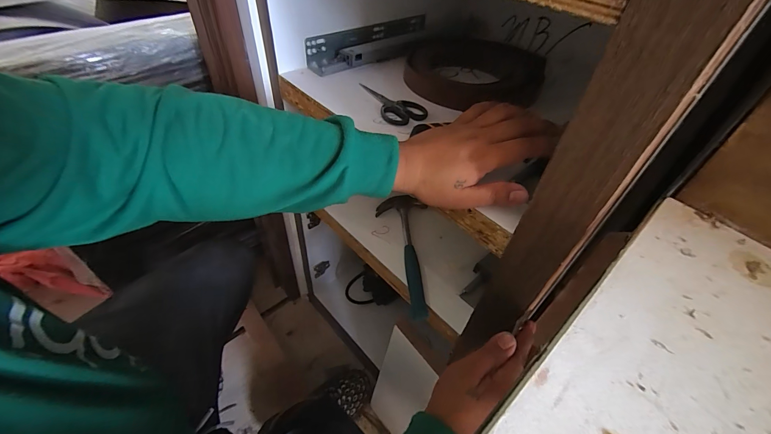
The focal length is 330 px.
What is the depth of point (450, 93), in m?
0.528
